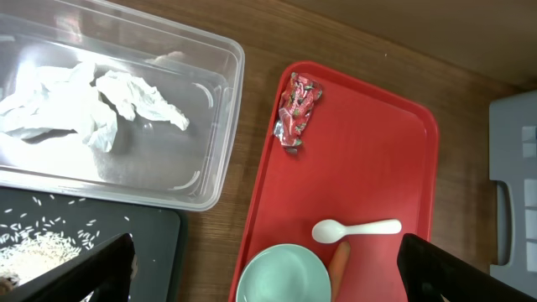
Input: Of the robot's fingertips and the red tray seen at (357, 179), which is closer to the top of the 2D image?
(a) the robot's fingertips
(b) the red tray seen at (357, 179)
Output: (b)
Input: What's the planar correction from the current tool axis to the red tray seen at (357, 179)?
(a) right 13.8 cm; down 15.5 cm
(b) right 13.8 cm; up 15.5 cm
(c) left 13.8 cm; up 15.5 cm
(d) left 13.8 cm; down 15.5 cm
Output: (a)
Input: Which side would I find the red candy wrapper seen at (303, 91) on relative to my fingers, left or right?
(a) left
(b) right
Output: (b)
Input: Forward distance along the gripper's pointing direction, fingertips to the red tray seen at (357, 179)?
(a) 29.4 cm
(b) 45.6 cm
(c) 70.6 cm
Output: (a)
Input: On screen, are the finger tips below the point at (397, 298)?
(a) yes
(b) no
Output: (b)
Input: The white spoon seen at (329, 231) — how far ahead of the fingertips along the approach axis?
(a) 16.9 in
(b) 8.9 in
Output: (b)
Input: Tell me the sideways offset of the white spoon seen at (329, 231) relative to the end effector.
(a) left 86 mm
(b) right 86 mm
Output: (b)
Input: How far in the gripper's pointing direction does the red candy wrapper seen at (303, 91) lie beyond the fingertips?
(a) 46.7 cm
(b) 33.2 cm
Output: (b)
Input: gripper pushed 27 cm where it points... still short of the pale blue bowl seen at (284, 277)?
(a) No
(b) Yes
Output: (a)
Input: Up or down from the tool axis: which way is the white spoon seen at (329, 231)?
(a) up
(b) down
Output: (b)
